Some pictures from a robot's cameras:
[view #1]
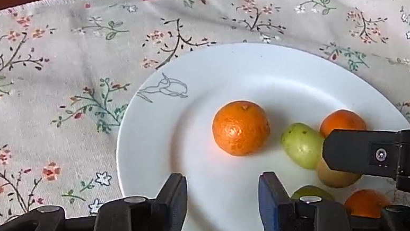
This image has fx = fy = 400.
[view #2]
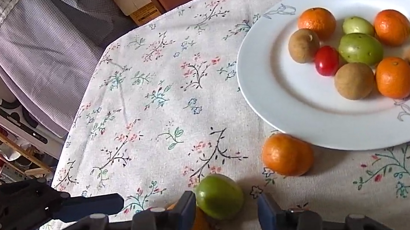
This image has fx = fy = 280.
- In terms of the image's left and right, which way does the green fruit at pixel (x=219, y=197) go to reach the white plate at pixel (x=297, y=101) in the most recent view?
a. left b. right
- b
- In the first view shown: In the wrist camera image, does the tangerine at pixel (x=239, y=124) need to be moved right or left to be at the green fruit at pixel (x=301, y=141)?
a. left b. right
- b
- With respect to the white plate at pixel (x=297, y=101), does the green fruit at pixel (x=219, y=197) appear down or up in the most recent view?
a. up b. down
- b
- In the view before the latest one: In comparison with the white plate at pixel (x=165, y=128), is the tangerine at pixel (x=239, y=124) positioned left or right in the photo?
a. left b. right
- b
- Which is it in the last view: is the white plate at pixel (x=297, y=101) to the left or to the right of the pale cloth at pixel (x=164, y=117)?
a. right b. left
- a
